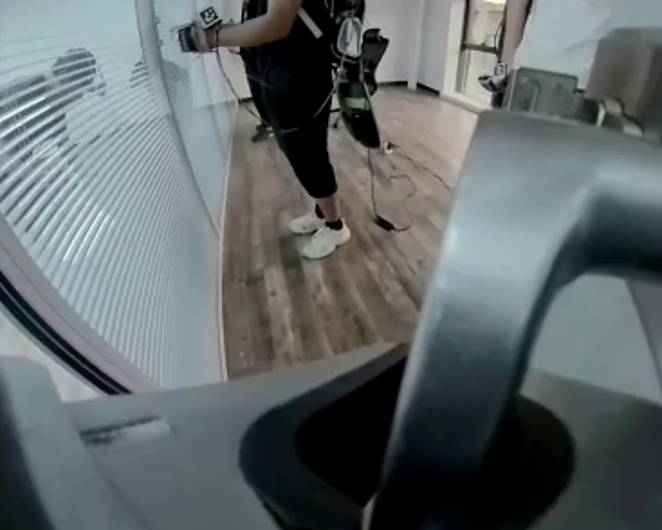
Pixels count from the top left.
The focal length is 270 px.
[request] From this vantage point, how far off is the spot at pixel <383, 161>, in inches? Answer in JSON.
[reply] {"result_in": 87.0}
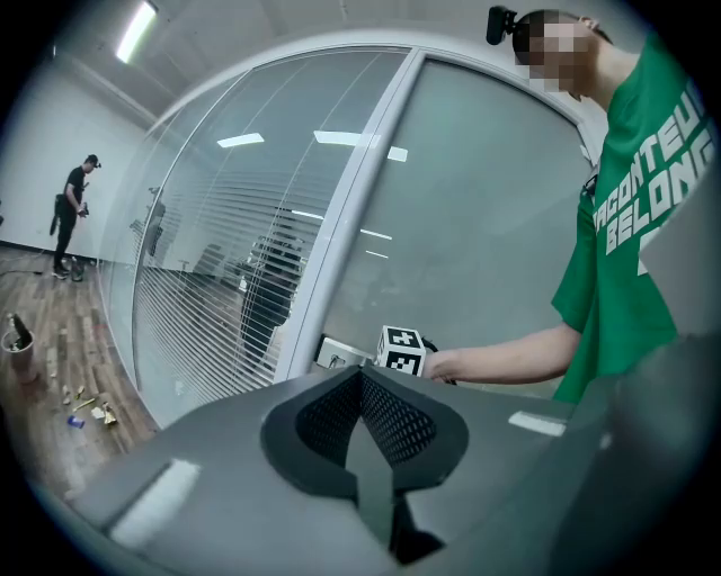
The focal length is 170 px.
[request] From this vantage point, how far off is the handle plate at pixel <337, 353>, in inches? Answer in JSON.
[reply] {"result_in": 14.4}
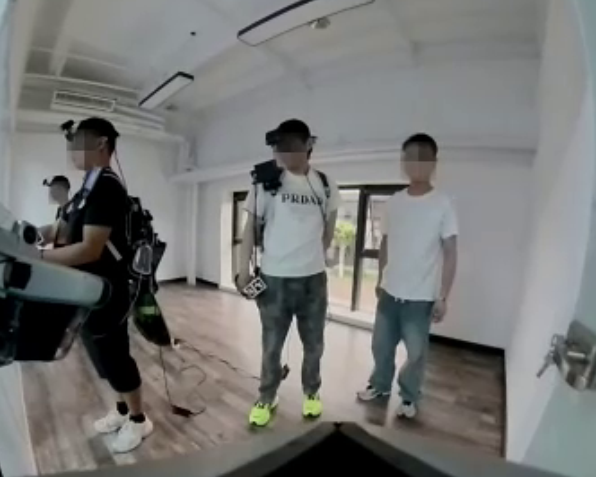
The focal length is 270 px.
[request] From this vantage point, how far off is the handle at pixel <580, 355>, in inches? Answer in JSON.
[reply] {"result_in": 9.7}
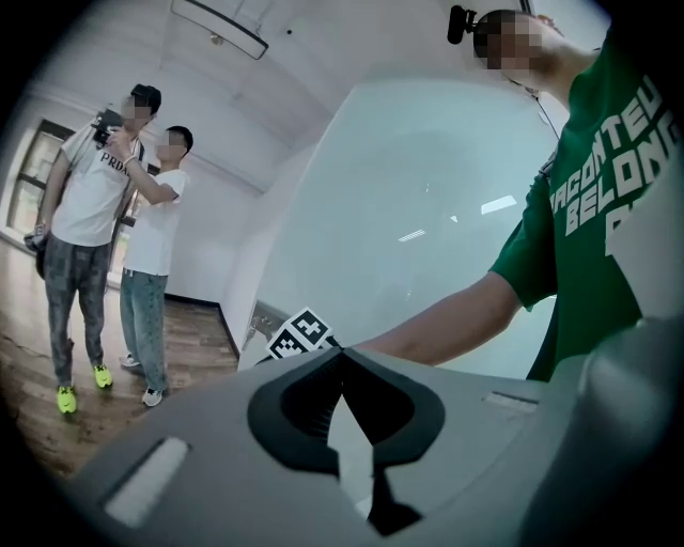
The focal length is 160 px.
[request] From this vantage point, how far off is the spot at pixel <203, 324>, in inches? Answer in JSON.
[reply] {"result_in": 66.4}
